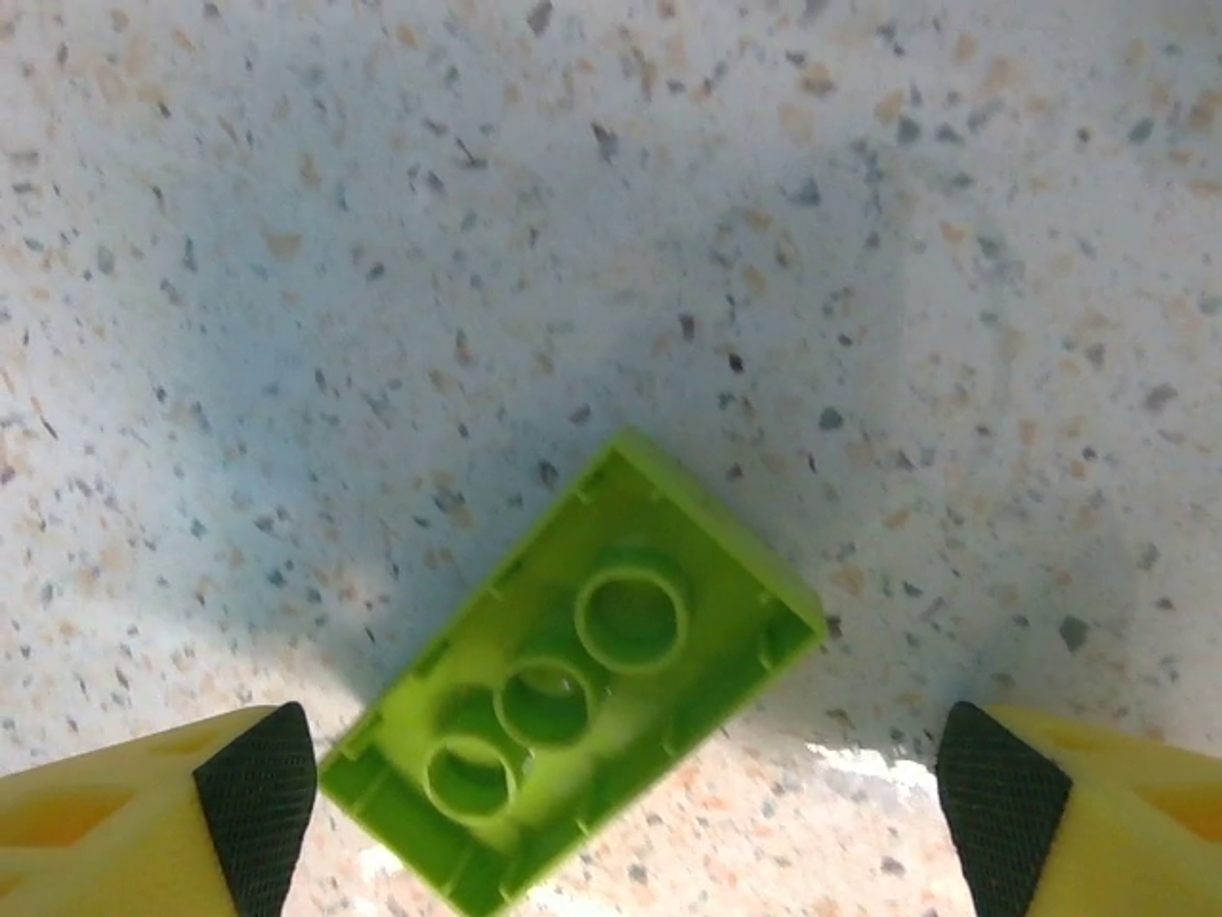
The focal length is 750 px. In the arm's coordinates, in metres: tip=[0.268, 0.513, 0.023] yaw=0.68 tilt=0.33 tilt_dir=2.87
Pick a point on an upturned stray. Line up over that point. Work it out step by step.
Upturned stray: at (573, 698)
Spot straight below the gripper: (624, 743)
Error right in the picture ≈ -0.007 m
Error up in the picture ≈ 0.004 m
Picture right, in the arm's axes = (cos(yaw), sin(yaw)) = (cos(0.68), sin(0.68)) = (0.778, 0.629)
Picture up, in the arm's axes = (-sin(yaw), cos(yaw)) = (-0.629, 0.778)
Move = error right × picture right + error up × picture up = -0.007 × (0.778, 0.629) + 0.004 × (-0.629, 0.778) = (-0.008, -0.001) m
Target = tip + move = (0.268, 0.513) + (-0.008, -0.001) = (0.260, 0.512) m
Distance to move = √((-0.008)² + (-0.001)²) = 0.008 m
Lined up before the move (within 0.02 m)? 0.008 < 0.02, so yes
